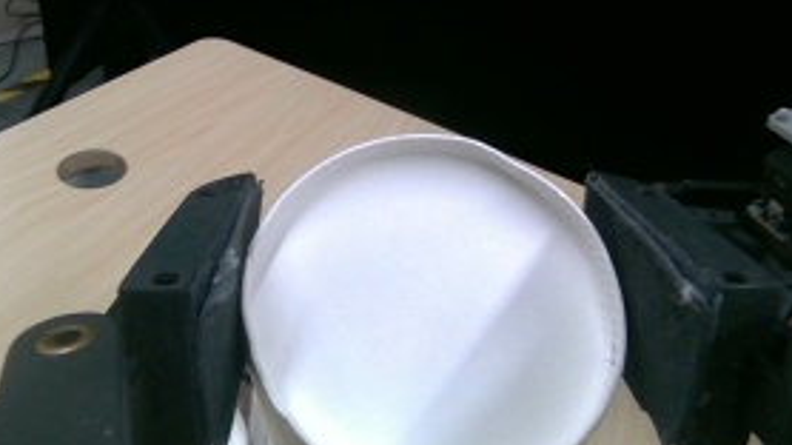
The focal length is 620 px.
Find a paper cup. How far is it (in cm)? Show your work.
Location: (434, 326)
Opposite edges: (249, 331), (623, 323)
Size in the image = sqrt((623 - 249)**2 + (331 - 323)**2) = 374 px
Real size ~ 4.9 cm
Depth = focal length * real size / size in the image = 620 * 4.9 / 374 = 8.1 cm
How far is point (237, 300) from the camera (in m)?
0.08
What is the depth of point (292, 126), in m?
0.56
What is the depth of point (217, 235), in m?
0.08
